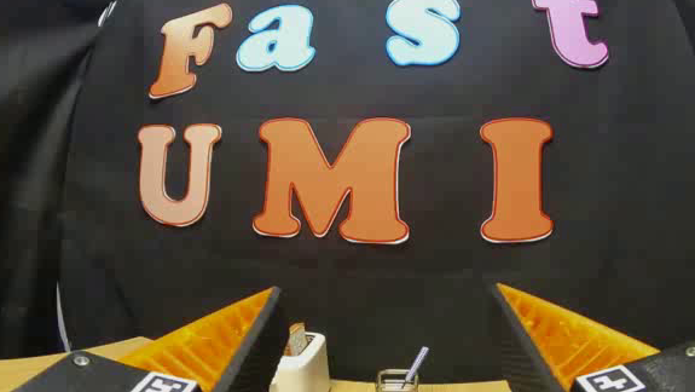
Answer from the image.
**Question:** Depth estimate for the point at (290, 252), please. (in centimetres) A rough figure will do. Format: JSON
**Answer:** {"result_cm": 74}

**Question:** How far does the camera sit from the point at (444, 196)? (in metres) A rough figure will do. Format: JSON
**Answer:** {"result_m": 0.68}

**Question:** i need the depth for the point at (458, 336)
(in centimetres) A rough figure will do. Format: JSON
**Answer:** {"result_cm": 65}

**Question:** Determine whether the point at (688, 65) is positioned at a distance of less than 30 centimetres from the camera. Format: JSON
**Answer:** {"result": false}

